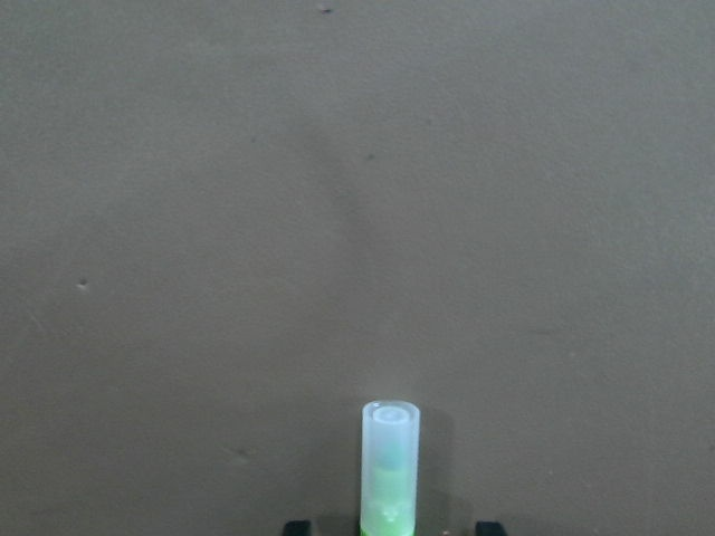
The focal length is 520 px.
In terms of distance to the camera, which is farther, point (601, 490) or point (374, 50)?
point (601, 490)

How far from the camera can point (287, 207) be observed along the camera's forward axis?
137 mm

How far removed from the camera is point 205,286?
14.0 cm

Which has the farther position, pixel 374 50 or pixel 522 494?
pixel 522 494

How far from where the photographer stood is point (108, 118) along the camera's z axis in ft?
0.434

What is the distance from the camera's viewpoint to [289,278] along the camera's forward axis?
0.140m

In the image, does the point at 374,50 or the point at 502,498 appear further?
the point at 502,498

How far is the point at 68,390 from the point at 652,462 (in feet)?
0.551

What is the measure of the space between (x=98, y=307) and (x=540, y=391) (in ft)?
0.407

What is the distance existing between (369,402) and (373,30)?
0.323 ft

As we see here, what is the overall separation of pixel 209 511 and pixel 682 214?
15.6cm

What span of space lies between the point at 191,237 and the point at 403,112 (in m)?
0.064

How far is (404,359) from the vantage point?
0.144 m

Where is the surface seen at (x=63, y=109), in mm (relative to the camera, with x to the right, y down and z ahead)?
(-75, -41, 132)

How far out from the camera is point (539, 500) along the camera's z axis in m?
0.152

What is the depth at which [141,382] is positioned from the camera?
0.145m

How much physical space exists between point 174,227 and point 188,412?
2.06 inches

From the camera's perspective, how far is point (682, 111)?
0.436 feet

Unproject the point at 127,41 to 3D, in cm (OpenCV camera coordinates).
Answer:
(-5.7, -5.7, 12.9)

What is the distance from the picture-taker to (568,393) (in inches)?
5.76

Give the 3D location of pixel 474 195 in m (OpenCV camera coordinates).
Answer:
(0.030, -0.020, 0.136)
